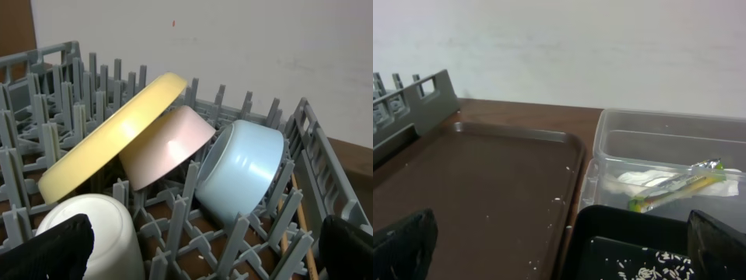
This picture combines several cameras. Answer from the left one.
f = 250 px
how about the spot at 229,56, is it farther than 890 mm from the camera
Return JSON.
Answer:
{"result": false}
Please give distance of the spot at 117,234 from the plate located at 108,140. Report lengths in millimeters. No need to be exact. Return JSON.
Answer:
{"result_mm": 66}
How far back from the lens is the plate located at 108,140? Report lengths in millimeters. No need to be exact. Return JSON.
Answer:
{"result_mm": 188}
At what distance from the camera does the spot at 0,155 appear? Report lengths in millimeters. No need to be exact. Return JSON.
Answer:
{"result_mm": 226}
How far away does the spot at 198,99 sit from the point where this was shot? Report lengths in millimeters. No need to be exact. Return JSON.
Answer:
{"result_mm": 563}
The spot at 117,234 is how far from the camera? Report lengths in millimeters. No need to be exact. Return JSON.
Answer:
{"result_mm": 161}
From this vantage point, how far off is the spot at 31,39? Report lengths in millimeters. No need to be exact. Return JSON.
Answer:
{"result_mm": 648}
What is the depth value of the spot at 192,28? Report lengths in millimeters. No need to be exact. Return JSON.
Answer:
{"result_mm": 549}
